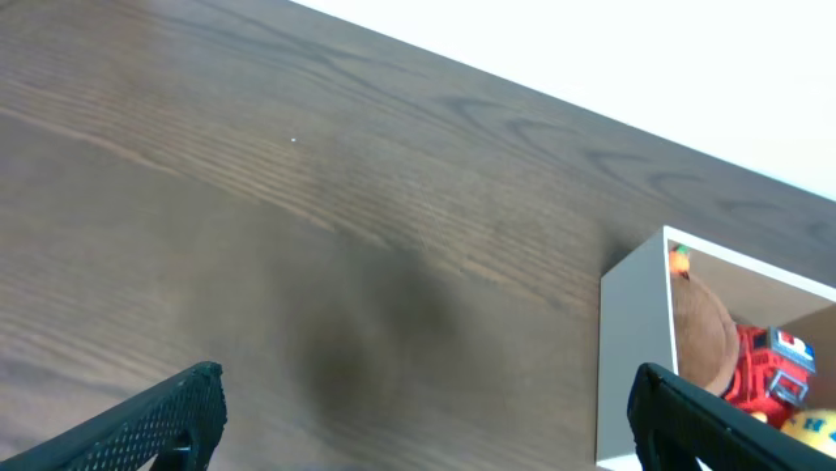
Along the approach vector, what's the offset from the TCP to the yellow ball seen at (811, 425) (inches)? about 5.9 in
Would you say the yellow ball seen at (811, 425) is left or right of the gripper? right
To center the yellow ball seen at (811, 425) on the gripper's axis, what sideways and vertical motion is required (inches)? 11.5 in to the right, then 7.6 in down
